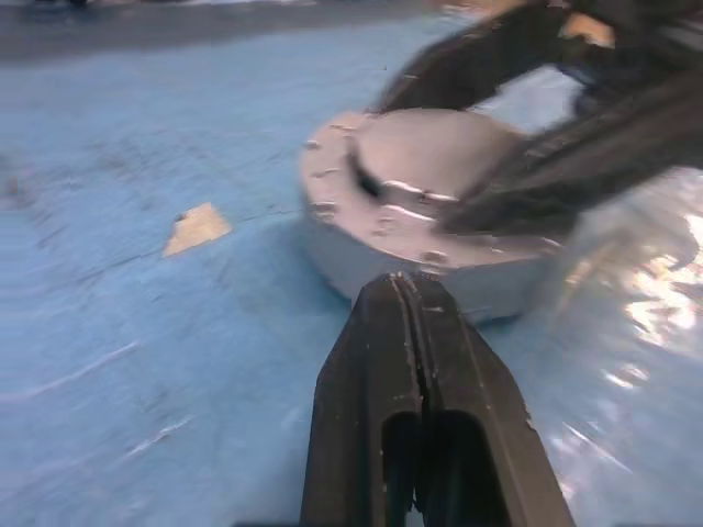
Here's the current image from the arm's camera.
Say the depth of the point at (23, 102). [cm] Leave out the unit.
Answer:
26.8
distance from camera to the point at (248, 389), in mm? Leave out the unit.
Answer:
115
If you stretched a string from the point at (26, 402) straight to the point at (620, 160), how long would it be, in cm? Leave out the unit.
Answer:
15.8
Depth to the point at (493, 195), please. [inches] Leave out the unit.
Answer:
4.3
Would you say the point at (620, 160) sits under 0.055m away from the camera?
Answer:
no
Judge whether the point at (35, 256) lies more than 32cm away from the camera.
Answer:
no
